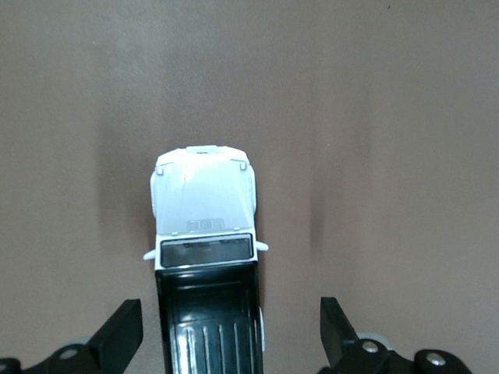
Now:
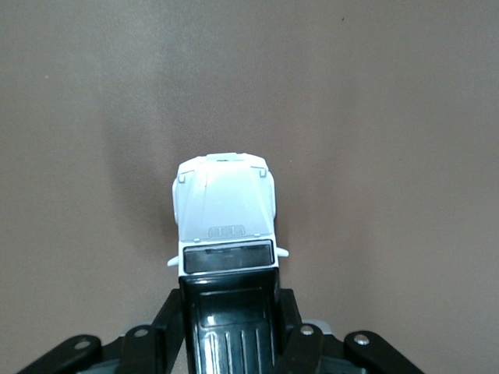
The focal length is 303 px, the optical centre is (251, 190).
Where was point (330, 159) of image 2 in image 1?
[367, 146]
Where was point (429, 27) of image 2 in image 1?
[474, 20]
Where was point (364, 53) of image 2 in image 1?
[407, 42]
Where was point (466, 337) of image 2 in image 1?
[485, 331]
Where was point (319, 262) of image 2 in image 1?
[349, 248]
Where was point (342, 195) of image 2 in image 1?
[376, 182]
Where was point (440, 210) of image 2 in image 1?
[469, 204]
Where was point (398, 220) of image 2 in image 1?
[428, 210]
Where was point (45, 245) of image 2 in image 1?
[80, 214]
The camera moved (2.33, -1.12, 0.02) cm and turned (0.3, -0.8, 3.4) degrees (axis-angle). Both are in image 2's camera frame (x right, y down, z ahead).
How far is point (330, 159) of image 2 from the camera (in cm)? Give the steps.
Same point in image 1: (367, 146)
Lens distortion: small
Without the rotation = (367, 146) rotated by (-0.3, 0.8, -3.4) degrees = (369, 140)
Disparity in x = 369 − 330 = 39 px
Pixels from centre = 369 − 251 = 118 px
Depth = (focal length × move right − pixels from centre × move ahead) / disparity = (303 × 2.33 − 118 × 0.02) / 39 = (705.99 − 2.36) / 39 = 703.63 / 39 = 18.0 cm
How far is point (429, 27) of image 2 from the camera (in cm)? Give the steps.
Same point in image 1: (474, 20)
Lens distortion: small
Without the rotation = (474, 20) rotated by (-0.3, 0.8, -3.4) degrees = (469, 7)
Disparity in x = 469 − 429 = 40 px
Pixels from centre = 469 − 251 = 218 px
Depth = (focal length × move right − pixels from centre × move ahead) / disparity = (303 × 2.33 − 218 × 0.02) / 40 = (705.99 − 4.36) / 40 = 701.63 / 40 = 17.5 cm
